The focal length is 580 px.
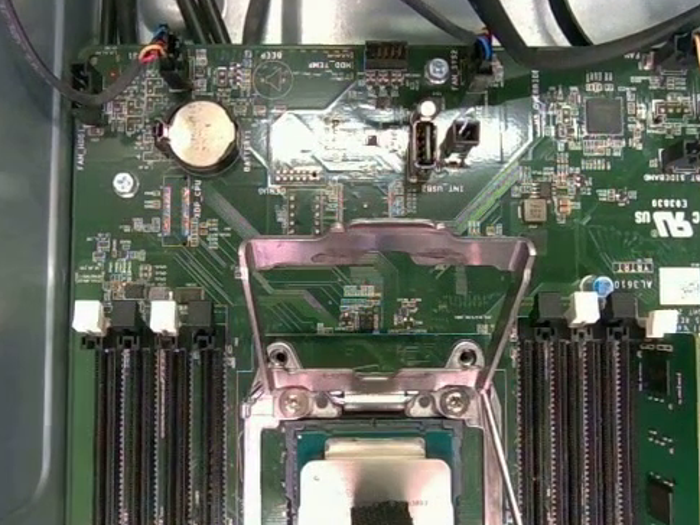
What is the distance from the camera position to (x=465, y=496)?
0.163 metres

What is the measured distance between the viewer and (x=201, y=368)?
166 mm

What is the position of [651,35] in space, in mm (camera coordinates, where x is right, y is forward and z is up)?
(89, 172, 67)

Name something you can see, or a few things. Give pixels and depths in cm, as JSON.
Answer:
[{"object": "socket", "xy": [276, 440], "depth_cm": 16.5}, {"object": "cpu", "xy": [335, 496], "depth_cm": 15.7}, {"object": "green circuit board", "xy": [324, 186], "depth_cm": 17.5}]

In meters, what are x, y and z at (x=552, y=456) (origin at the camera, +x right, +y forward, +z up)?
(0.059, 0.165, -0.057)

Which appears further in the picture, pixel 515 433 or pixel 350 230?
pixel 515 433

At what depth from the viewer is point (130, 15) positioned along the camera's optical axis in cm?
19.5

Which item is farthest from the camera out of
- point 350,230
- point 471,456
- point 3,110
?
point 471,456

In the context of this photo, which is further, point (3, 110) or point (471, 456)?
point (471, 456)

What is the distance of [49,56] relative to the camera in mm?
166

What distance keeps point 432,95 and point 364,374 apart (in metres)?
0.087

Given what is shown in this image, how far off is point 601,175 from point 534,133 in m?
0.024

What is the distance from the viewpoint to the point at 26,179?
154mm

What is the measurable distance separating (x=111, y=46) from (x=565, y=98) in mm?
141

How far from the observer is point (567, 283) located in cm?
17.3

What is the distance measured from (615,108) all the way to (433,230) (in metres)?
0.104

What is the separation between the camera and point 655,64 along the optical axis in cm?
18.0

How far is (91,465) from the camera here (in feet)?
0.534
